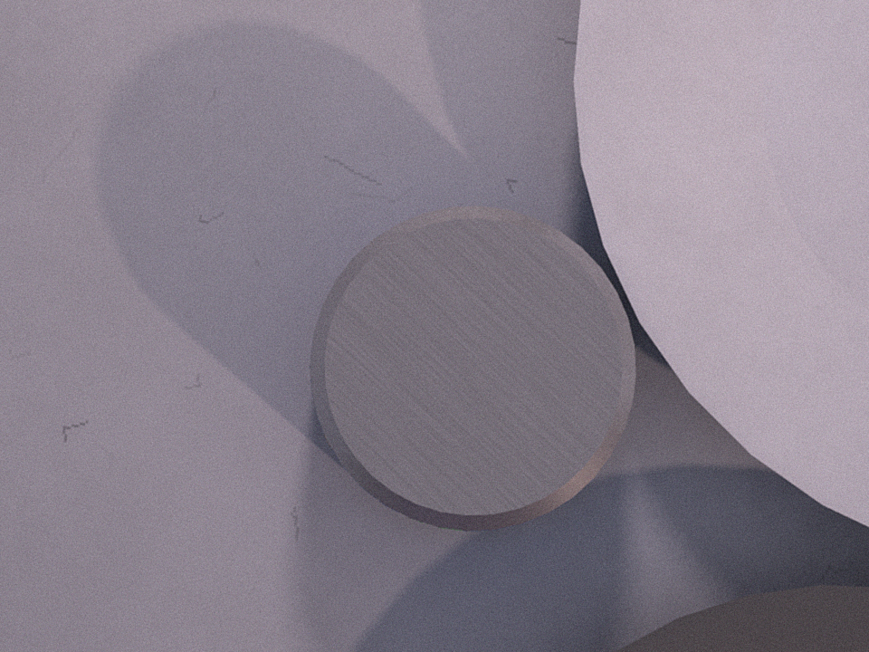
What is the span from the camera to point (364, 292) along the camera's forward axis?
42.3 centimetres

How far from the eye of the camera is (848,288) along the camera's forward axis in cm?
45.5

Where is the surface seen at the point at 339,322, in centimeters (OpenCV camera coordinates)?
(-2.4, -0.1, 42.2)

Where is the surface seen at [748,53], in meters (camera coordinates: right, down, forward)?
(0.088, -0.077, 0.460)

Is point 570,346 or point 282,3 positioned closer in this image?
point 570,346

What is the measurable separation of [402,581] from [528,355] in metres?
0.076

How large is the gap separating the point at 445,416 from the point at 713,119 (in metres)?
0.116

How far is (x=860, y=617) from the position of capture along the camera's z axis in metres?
0.430

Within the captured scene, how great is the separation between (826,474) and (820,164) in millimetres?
89

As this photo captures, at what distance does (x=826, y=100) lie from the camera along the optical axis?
46.0cm

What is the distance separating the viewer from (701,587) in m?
0.449

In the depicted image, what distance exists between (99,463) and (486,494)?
4.42 inches

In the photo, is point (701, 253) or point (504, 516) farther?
point (701, 253)

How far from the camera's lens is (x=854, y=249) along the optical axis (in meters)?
0.456

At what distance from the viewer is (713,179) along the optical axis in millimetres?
452

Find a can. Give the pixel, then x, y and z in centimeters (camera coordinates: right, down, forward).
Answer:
[472, 369], at (1.0, 1.1, 42.1)

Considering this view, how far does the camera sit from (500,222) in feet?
1.394

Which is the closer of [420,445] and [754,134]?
[420,445]
